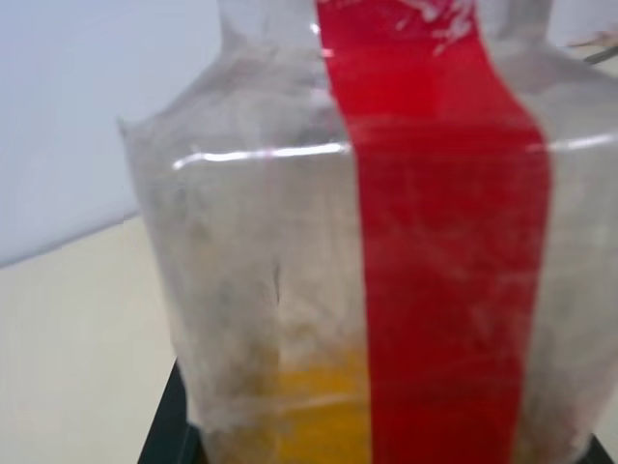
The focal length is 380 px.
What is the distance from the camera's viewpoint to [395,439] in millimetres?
63

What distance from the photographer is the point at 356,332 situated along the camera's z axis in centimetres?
17.6

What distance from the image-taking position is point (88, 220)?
0.54 m

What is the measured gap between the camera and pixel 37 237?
0.53 meters

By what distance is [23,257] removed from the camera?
530 millimetres

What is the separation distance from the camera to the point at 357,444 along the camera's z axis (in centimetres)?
6.1

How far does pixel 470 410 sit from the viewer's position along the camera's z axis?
9.4 cm

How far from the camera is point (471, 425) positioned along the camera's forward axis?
68 millimetres

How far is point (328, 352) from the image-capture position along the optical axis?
141 millimetres
